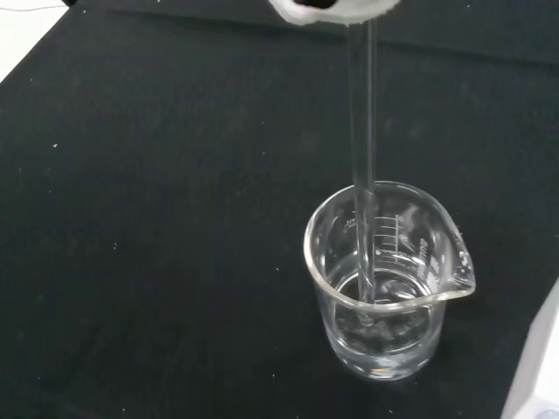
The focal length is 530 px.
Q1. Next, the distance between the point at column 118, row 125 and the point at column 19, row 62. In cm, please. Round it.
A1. about 15 cm

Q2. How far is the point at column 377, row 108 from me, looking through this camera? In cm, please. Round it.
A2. about 42 cm

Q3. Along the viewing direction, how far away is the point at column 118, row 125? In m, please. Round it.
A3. about 0.45 m

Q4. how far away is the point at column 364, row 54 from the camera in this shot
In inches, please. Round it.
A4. about 18 in

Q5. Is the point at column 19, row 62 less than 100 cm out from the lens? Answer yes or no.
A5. yes

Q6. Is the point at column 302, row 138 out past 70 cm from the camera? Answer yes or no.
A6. no

